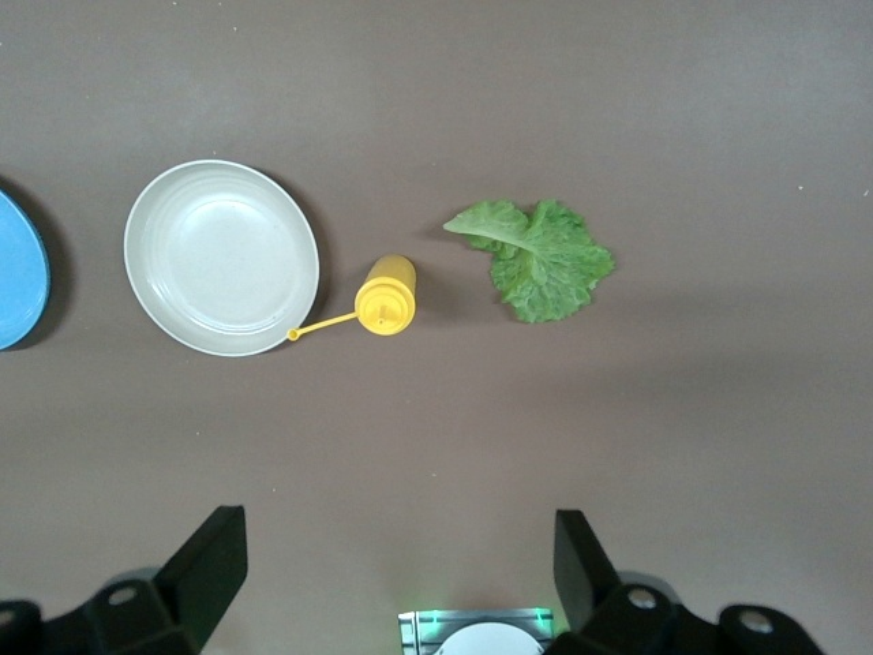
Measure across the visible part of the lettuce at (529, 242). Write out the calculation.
Physical size ≈ 13.8 cm
Edge pixels: (496, 201), (580, 306)
Size in pixels = √((580 − 496)² + (306 − 201)²) = 134 px
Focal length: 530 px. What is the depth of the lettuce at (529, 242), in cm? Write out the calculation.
Distance from the camera = focal length × physical size / size in pixels = 530 × 13.8 / 134 = 54.6 cm
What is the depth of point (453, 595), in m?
0.67
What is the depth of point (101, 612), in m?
0.10
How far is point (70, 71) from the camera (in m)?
0.51
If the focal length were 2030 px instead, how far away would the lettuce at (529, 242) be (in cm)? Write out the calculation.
Distance from the camera = focal length × physical size / size in pixels = 2030 × 13.8 / 134 = 209.1 cm
